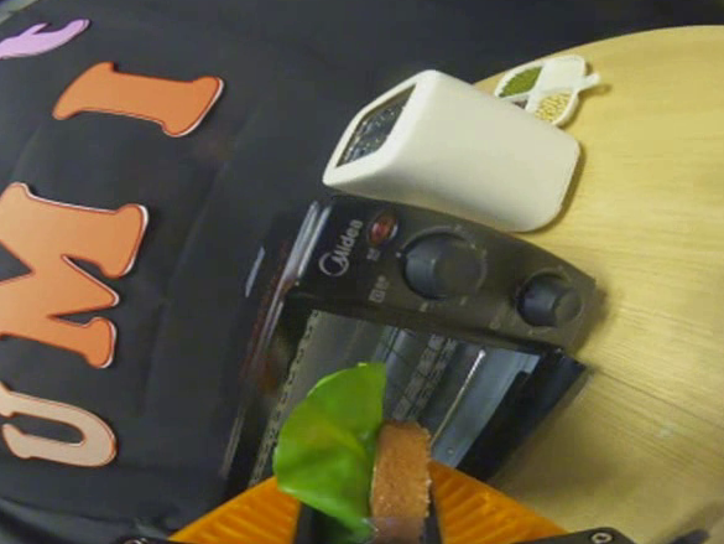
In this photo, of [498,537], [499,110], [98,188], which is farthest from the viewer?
[98,188]

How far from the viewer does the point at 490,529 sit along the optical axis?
79 millimetres

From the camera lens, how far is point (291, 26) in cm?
59.6

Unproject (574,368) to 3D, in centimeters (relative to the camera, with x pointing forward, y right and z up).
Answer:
(22.4, 13.5, -6.6)

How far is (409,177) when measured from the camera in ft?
0.952

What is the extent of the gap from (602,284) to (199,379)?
26.17 inches

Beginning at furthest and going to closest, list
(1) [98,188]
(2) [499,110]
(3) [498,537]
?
(1) [98,188] → (2) [499,110] → (3) [498,537]

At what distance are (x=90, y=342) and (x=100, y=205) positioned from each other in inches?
10.99

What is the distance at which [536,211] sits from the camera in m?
0.306

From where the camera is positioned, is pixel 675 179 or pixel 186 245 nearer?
pixel 675 179

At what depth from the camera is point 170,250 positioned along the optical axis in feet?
2.027

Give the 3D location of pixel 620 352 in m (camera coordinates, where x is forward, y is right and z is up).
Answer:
(0.208, 0.159, -0.051)

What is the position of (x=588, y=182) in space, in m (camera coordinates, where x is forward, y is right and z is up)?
(0.289, 0.183, 0.090)

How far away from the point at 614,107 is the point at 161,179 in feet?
2.050

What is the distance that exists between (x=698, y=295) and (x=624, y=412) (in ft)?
0.293

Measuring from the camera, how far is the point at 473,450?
0.246 metres

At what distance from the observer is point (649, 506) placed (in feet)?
0.448

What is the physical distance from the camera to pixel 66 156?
0.535 metres

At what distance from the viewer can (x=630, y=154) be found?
0.253m

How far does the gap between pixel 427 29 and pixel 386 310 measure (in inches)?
28.46

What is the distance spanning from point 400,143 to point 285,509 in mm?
259

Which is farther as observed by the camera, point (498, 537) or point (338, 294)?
point (338, 294)

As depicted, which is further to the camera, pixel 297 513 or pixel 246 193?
pixel 246 193
